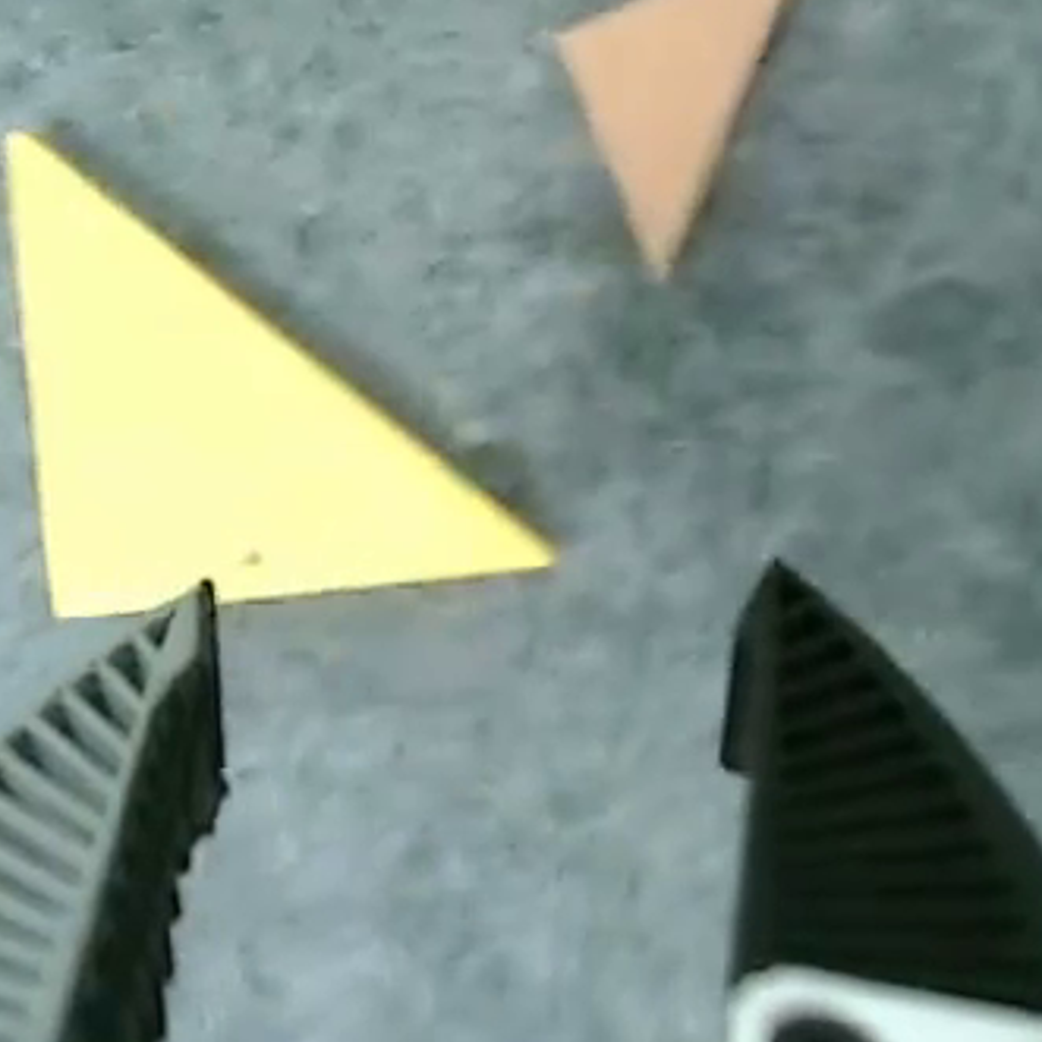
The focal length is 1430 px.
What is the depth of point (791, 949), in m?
0.083
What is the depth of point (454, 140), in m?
0.184
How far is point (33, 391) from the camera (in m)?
0.194
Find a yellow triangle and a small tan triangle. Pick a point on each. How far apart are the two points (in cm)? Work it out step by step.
Yellow triangle: at (199, 432), depth ≈ 19.1 cm
Small tan triangle: at (681, 70), depth ≈ 17.7 cm
Difference in the image plane ≈ 7.6 cm
Depth difference = 19.1 − 17.7 = 1.4 cm
Straight-line distance = √(difference in the image plane² + depth difference²) = √(7.6² + 1.4²) = 7.7 cm
